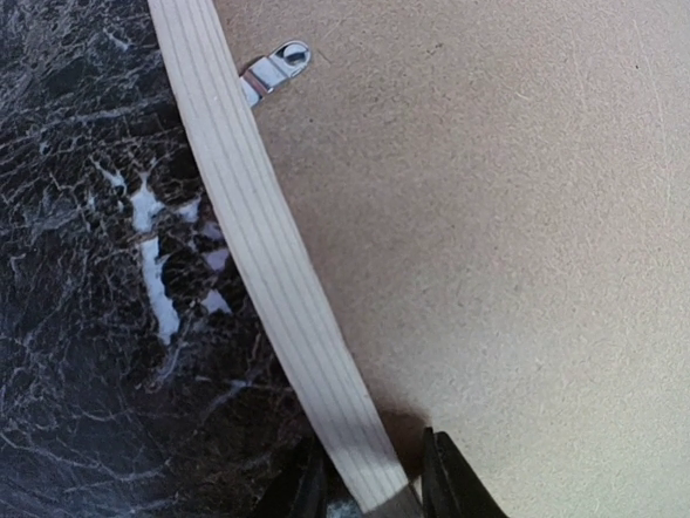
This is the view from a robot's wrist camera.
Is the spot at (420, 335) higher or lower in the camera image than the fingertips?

In the camera image, the spot at (420, 335) appears higher than the fingertips.

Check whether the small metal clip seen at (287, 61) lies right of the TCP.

no

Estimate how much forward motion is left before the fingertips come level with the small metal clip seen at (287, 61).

1.9 in in the pointing direction.

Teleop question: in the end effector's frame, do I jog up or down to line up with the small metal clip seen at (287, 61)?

You'd move up.

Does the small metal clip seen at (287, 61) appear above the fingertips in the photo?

Yes.

